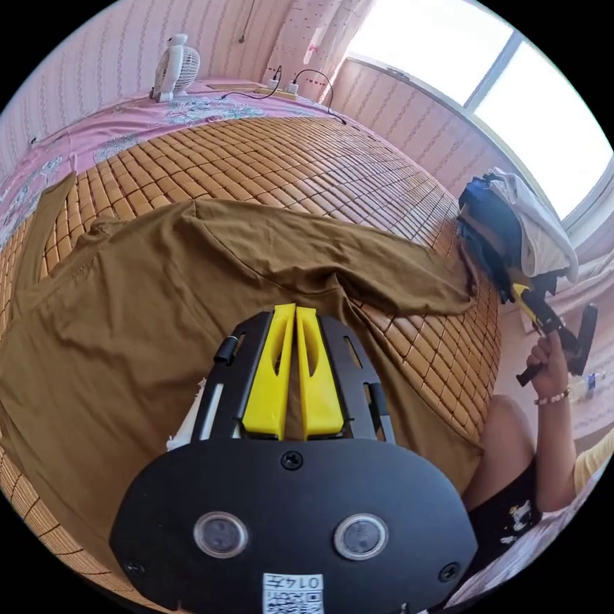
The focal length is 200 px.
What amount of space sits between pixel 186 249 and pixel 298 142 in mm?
399

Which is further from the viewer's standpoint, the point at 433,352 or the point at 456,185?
the point at 456,185

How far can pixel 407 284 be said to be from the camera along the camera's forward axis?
26.8 centimetres

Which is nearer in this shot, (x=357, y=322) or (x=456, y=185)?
(x=357, y=322)

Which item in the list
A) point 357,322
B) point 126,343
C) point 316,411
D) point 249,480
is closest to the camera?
point 249,480

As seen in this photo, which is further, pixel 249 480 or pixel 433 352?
pixel 433 352

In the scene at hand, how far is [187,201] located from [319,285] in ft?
0.621

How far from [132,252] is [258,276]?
15.0cm

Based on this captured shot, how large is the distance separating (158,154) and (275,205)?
10.67 inches

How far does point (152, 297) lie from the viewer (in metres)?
0.156

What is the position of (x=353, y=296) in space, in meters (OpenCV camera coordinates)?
(0.053, -0.012, 0.222)

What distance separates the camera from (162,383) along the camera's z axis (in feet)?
0.435

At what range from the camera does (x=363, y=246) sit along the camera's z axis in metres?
0.271

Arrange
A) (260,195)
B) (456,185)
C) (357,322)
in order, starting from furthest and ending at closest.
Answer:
(456,185) > (260,195) > (357,322)

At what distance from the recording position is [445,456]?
0.587 feet

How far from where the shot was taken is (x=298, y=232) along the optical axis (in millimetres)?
243

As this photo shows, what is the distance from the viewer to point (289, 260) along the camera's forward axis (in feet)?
0.710

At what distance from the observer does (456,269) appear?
357 millimetres

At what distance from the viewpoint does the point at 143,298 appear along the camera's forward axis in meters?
0.152

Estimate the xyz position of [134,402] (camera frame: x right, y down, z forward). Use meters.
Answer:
(-0.145, 0.081, 0.117)

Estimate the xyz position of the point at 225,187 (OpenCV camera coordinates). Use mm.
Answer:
(-117, -174, 243)

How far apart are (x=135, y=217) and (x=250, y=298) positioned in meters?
0.196

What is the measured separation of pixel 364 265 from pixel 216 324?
0.196m
